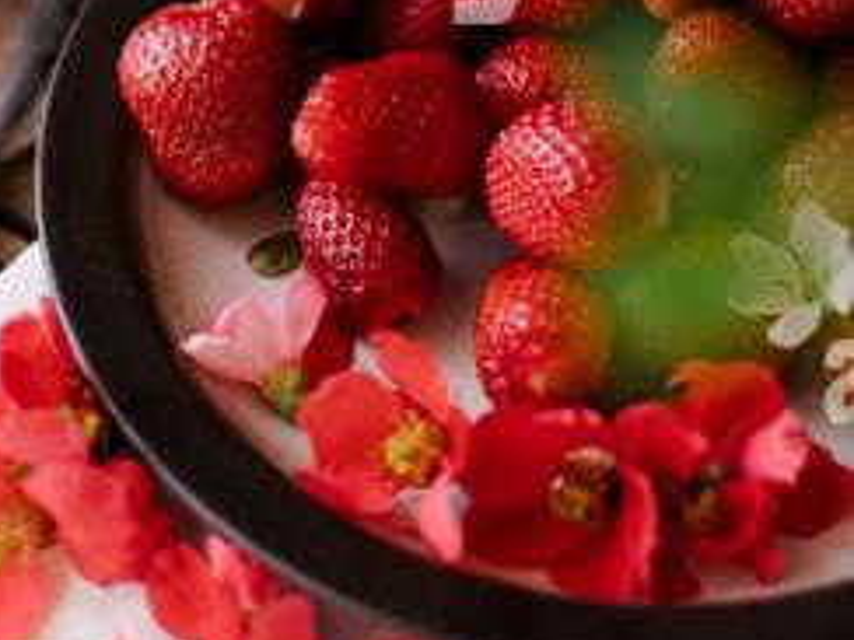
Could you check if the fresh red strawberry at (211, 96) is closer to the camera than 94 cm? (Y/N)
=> Y
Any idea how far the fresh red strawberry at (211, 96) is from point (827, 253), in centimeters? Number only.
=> 12.0
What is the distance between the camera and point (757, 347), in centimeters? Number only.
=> 64.3
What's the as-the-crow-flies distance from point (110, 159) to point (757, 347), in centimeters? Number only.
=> 13.0
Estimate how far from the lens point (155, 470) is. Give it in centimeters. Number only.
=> 63.4
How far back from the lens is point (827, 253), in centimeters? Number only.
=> 63.6
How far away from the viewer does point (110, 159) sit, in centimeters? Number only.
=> 68.1
